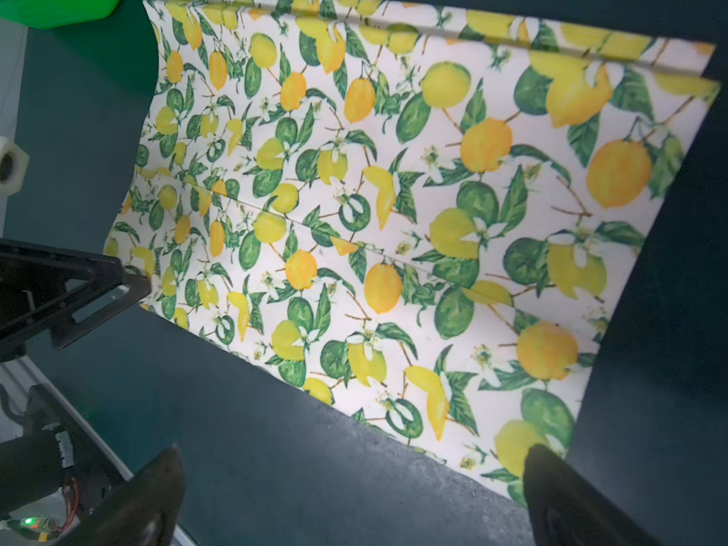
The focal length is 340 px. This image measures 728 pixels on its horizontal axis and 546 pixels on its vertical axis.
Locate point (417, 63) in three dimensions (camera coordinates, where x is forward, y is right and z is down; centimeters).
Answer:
(17.9, 2.8, -10.2)

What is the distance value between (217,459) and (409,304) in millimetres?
204

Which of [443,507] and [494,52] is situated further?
[443,507]

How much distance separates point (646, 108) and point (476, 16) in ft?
0.28

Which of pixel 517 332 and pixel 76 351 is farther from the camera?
pixel 76 351

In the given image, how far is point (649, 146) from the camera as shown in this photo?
139 millimetres

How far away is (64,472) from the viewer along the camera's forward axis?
344 mm

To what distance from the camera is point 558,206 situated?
0.507ft

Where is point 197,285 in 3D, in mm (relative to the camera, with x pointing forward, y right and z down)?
(255, -126, 9)

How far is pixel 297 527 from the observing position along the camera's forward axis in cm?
23.0

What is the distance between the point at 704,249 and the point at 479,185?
0.09 meters

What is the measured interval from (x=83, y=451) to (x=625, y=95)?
0.51m

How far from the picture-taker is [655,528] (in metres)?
0.15

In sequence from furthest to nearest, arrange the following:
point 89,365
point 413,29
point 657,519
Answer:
point 89,365, point 413,29, point 657,519

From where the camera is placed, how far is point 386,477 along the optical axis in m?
0.20

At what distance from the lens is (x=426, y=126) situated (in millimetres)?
179

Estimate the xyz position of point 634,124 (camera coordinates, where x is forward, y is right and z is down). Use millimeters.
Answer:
(141, 107, -56)

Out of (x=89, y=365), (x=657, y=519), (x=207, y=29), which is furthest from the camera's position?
(x=89, y=365)

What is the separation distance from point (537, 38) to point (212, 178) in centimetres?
21.7

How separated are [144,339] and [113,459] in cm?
12.7

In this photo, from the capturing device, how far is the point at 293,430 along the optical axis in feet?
0.76

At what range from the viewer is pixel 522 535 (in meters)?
0.17

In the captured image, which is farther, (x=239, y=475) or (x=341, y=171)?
(x=239, y=475)
